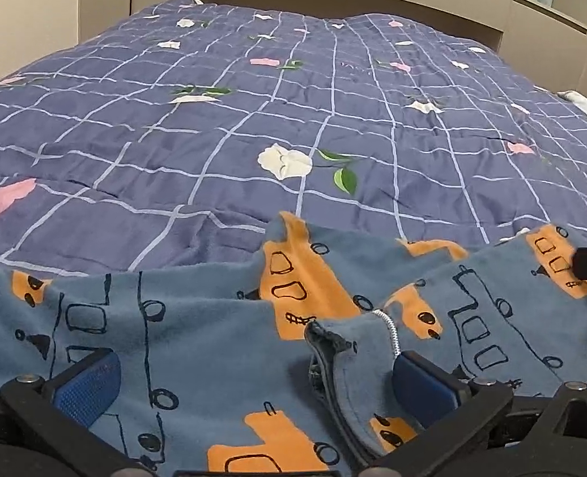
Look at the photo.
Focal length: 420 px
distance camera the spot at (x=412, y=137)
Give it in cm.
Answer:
Roughly 41.4 cm.
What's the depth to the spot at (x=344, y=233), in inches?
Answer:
9.1 in or so.
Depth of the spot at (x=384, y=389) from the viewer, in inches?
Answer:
I'd estimate 5.5 in.
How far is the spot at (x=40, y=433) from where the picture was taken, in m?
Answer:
Roughly 0.062 m.
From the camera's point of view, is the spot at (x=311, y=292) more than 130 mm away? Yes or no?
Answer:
yes
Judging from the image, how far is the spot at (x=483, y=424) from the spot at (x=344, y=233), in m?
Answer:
Looks like 0.165 m.
